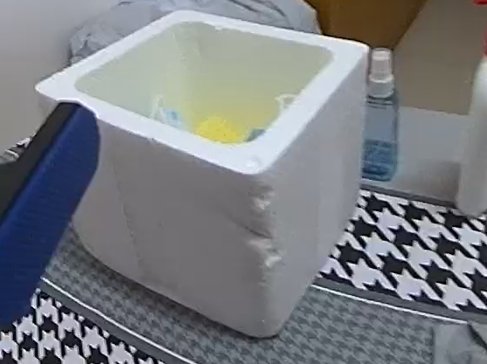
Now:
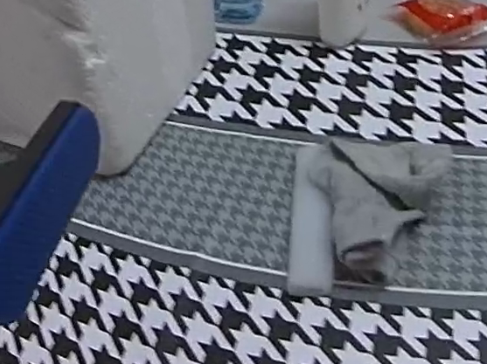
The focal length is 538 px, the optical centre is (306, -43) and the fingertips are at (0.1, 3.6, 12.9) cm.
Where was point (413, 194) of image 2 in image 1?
out of view
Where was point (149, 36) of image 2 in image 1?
[313, 222]
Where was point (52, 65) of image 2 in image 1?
[229, 255]
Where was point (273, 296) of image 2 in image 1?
out of view
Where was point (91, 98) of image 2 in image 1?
[263, 286]
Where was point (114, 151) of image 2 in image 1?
[271, 321]
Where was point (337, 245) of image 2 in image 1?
out of view
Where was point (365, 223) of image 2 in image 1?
out of view
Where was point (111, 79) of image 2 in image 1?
[280, 269]
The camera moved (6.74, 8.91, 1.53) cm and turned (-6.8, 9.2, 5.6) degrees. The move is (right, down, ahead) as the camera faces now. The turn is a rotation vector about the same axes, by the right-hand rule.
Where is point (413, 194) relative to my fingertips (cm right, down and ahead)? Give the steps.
In image 1: out of view, so can't triangulate
Depth ≈ 25.9 cm
Right of the camera ≈ 5.6 cm
Down from the camera ≈ 12.5 cm
Offset = (right, down, depth) − fingertips = (5.6, 12.5, 25.9) − (0.1, 3.6, 12.9) = (5.5, 8.9, 13.0) cm
Between the fingers? no
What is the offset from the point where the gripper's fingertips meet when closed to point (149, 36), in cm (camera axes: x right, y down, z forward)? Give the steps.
In image 1: (313, 222)
Lens distortion: too large to triangulate
Depth ≈ 33.3 cm
Right of the camera ≈ -10.1 cm
Down from the camera ≈ 5.1 cm
Offset = (right, down, depth) − fingertips = (-10.1, 5.1, 33.3) − (0.1, 3.6, 12.9) = (-10.2, 1.5, 20.4) cm
Between the fingers? no
